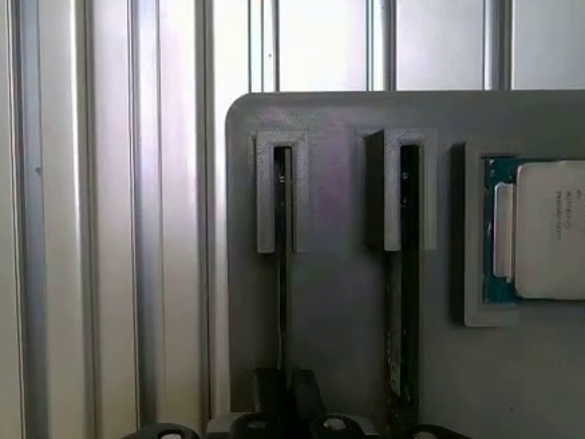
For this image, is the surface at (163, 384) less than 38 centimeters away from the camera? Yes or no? yes
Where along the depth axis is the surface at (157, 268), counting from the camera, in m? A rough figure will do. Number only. 0.18
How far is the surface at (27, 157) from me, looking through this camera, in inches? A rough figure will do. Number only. 7
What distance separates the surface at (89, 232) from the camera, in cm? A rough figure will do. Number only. 18
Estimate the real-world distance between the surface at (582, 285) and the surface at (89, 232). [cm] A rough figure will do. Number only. 16
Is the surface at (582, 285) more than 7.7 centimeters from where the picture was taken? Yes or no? yes
